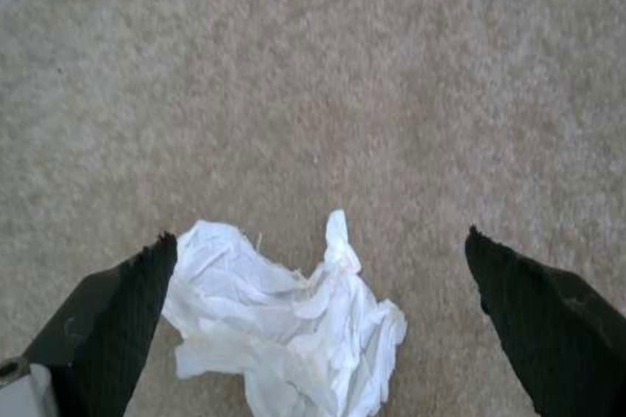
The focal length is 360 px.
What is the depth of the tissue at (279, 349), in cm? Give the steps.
Physical size ≈ 10.2 cm
Edge pixels: (176, 357), (402, 340)
Size in pixels = √((402 - 176)² + (357 - 340)²) = 227 px
Distance = focal length × physical size / size in pixels = 360 × 10.2 / 227 = 16.2 cm
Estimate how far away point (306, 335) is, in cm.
15.8
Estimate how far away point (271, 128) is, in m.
0.20
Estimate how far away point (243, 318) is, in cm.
15.7
